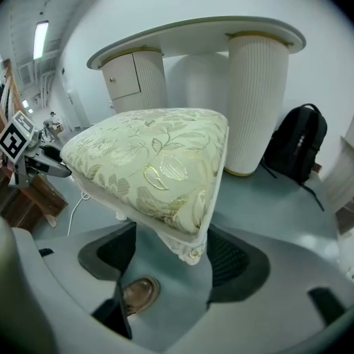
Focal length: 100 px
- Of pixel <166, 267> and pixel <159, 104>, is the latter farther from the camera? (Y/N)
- Y
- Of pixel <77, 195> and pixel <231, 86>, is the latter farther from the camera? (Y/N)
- N
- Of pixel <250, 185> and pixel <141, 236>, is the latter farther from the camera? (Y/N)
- N
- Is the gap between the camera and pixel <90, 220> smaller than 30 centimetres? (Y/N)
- N
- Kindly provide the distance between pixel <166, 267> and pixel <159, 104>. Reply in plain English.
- The distance is about 84.3 centimetres.
